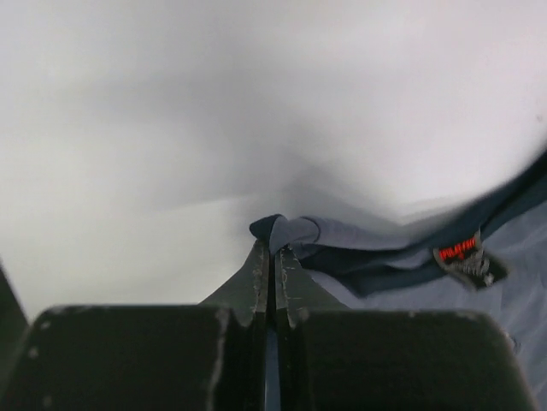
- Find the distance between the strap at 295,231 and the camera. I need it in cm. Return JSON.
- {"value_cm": 17.6}
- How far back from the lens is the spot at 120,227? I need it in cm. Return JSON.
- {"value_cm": 15.6}
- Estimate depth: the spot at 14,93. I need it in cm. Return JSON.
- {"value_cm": 12.2}
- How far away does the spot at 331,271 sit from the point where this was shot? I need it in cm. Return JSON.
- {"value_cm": 20.9}
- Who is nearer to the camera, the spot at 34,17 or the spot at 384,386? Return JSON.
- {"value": "spot at 384,386"}
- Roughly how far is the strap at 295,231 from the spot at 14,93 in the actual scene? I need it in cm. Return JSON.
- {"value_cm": 13.1}
